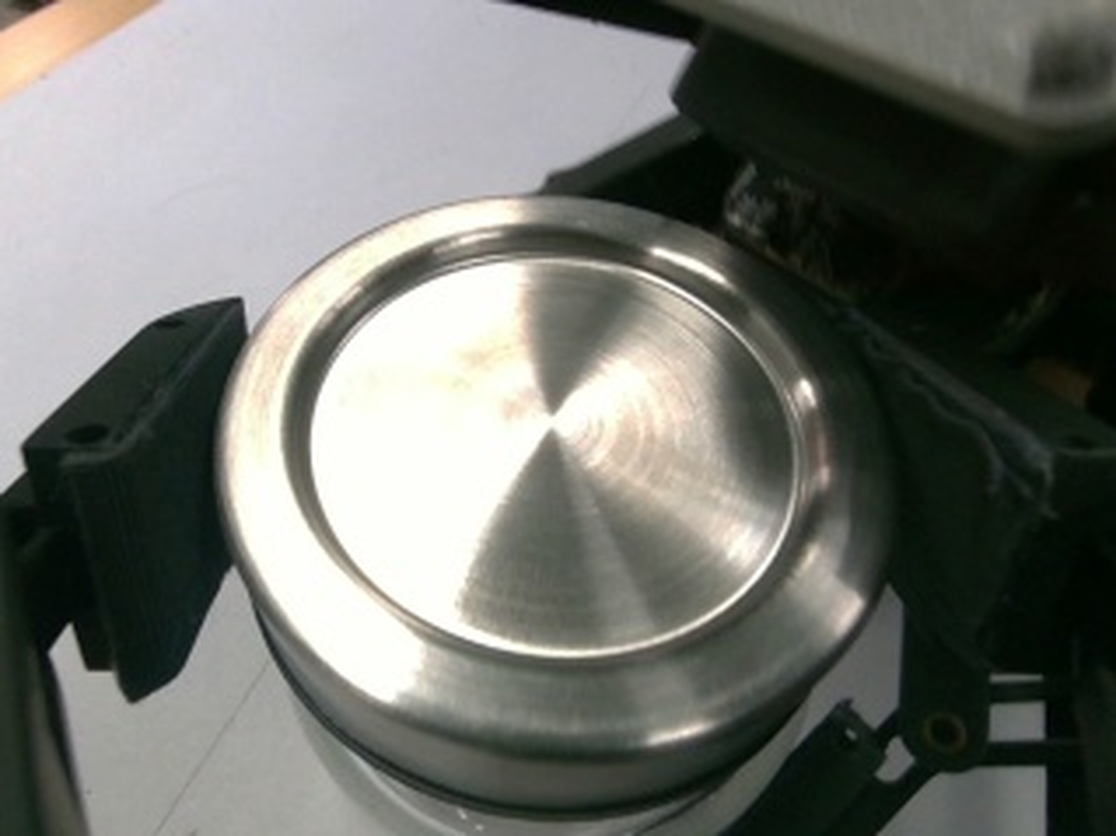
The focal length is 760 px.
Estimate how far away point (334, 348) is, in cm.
9.1
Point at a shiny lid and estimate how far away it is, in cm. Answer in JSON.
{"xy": [558, 491], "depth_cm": 8.1}
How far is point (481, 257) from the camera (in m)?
0.100
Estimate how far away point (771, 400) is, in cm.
8.8
